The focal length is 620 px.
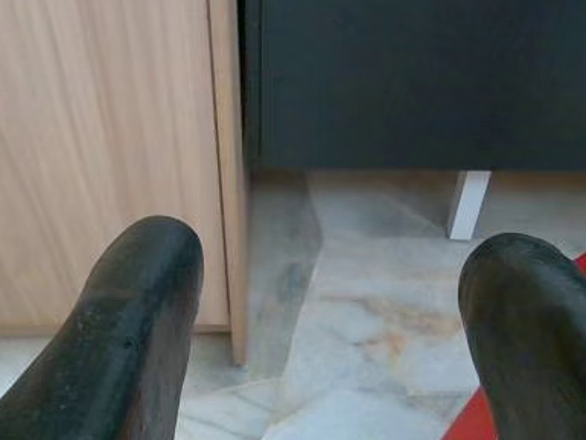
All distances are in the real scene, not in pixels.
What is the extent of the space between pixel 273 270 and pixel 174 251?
3.044 ft

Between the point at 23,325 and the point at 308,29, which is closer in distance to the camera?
the point at 308,29

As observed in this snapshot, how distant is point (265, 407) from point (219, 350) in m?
0.114

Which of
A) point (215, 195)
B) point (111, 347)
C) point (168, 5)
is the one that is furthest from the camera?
point (215, 195)

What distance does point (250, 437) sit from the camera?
792 mm

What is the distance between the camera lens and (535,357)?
0.080m

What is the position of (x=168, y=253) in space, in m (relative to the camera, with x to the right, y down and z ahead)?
(-0.019, 0.005, 0.093)

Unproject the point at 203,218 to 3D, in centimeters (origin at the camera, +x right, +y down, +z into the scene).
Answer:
(-9.9, -0.2, 68.7)

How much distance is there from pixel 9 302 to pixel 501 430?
777mm

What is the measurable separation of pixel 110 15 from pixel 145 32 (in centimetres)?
3.1

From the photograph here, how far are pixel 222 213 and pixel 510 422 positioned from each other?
0.606 m

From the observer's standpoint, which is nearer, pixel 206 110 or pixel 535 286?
pixel 535 286

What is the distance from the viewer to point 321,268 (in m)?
1.026

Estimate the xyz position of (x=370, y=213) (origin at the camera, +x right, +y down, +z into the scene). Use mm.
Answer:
(141, -11, 1132)

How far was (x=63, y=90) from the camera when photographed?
0.577 meters

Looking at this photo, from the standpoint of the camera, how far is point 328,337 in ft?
3.015

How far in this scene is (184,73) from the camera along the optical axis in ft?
1.874

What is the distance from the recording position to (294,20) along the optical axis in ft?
2.339

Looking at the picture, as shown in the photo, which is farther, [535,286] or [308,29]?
[308,29]

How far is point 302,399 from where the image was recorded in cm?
83.8

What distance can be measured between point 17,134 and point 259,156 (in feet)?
1.045

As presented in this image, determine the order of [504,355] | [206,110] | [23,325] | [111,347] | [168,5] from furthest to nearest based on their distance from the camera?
[23,325], [206,110], [168,5], [504,355], [111,347]

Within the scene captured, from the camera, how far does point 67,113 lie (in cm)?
59.3
